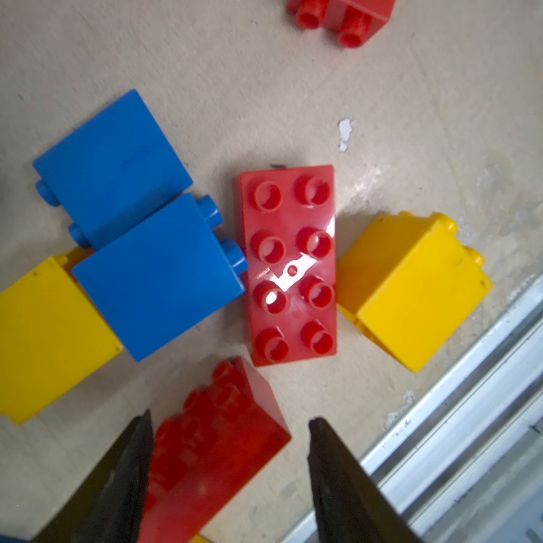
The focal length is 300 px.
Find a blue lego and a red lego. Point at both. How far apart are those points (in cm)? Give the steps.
Blue lego: at (112, 172), depth ≈ 9.5 cm
Red lego: at (217, 442), depth ≈ 9.7 cm
Offset across the image ≈ 8.6 cm
Depth offset = 9.7 - 9.5 = 0.2 cm
Total distance = √(offset across the image² + depth offset²) = √(8.6² + 0.2²) = 8.6 cm
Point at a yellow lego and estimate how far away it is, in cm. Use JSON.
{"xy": [414, 281], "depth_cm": 9.6}
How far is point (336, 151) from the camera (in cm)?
11.7
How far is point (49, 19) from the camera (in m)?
0.10
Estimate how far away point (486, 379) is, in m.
0.14
